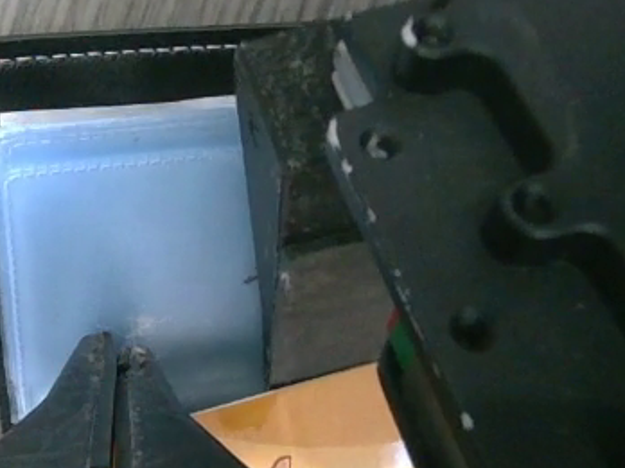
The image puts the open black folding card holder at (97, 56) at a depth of 13.0 cm.
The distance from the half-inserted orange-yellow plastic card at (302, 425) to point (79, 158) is 7.3 cm.
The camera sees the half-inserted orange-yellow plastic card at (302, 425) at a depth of 16.1 cm.
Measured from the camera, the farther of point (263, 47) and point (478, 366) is point (263, 47).
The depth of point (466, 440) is 6.6 cm.
